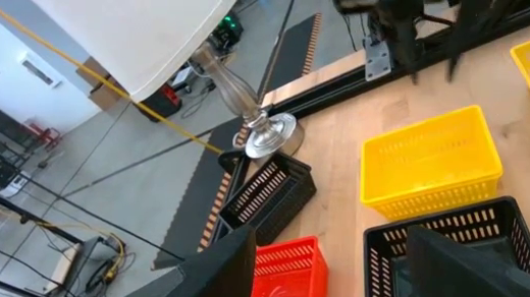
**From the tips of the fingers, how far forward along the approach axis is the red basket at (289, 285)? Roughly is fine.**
The forward offset of the red basket at (289, 285) from the gripper's fingertips along the gripper's pointing direction is 11 in.

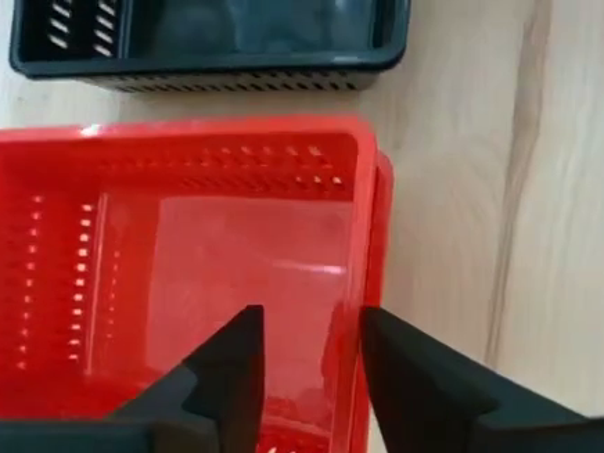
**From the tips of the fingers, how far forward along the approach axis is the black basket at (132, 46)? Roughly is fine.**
The forward offset of the black basket at (132, 46) from the gripper's fingertips along the gripper's pointing direction is 6 in.

